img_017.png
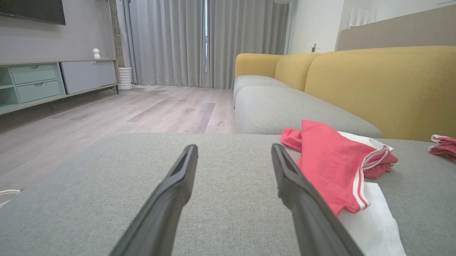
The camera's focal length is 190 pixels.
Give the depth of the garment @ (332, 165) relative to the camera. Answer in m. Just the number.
0.284
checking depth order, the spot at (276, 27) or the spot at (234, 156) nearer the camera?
spot at (234, 156)
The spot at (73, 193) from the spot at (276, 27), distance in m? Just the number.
3.824
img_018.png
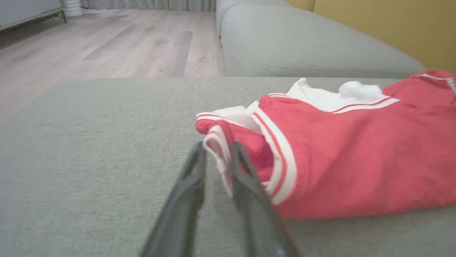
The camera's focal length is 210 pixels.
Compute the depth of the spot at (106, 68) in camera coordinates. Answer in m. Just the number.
1.304
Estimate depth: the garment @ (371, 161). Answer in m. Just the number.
0.170
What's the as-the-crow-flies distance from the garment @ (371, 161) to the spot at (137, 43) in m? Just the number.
1.932
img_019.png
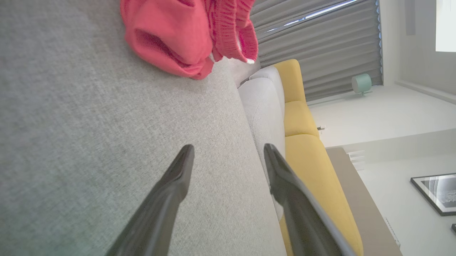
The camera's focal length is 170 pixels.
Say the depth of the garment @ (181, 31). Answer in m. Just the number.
0.117
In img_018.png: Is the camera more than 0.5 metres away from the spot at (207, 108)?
Nope.
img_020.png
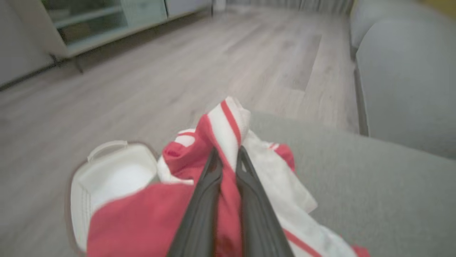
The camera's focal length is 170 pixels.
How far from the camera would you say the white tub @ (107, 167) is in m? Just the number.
0.555
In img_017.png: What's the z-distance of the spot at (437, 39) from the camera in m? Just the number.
0.831
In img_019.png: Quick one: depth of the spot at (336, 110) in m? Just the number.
2.682
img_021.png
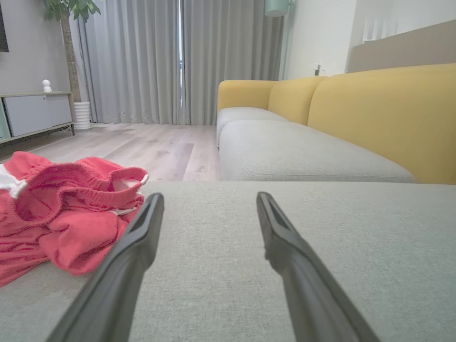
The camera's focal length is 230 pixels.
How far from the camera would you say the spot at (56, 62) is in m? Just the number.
2.711
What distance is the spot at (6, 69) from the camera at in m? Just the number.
2.002
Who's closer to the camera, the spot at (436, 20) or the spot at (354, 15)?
spot at (436, 20)
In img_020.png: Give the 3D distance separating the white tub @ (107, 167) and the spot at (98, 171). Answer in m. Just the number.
0.025
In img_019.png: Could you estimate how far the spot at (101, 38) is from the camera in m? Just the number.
0.115
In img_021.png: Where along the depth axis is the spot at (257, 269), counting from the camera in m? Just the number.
0.248
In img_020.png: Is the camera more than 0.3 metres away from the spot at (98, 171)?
Yep.
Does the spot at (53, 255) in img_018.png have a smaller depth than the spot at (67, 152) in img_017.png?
Yep.
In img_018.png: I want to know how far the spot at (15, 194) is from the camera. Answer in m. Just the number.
0.165
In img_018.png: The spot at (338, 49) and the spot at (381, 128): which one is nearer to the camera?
spot at (381, 128)
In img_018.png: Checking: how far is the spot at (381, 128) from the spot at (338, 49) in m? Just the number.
0.528
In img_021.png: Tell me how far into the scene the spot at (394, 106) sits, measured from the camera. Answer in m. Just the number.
0.923
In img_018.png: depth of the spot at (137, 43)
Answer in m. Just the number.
1.726
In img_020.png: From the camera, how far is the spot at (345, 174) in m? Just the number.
0.215
